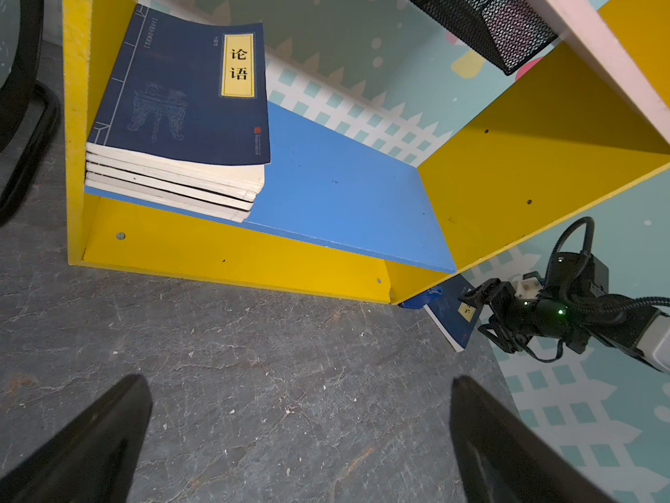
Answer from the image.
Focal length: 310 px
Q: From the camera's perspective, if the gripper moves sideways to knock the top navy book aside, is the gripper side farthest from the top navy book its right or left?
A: right
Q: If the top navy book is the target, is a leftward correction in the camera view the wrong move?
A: no
